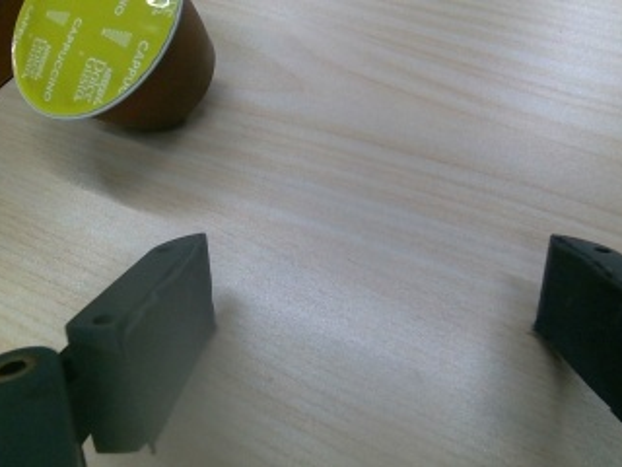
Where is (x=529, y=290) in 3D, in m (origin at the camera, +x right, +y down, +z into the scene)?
(0.056, 0.015, 0.104)

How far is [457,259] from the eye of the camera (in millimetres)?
109

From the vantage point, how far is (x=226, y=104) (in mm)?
140

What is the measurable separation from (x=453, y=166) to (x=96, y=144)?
0.11 meters

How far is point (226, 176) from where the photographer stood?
126mm

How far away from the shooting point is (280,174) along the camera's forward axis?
0.13 m

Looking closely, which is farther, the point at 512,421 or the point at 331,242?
the point at 331,242

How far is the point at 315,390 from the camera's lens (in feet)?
0.32

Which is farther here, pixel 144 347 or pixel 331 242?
pixel 331 242

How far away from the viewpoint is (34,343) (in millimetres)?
106

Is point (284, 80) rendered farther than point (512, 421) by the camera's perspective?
Yes

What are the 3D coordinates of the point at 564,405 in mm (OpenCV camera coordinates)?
(57, 39, 91)

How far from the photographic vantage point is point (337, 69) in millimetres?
145

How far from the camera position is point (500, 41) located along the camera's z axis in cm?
14.6

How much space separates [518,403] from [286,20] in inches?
5.76

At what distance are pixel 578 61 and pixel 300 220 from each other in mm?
113

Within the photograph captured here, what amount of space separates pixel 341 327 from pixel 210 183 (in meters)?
0.06
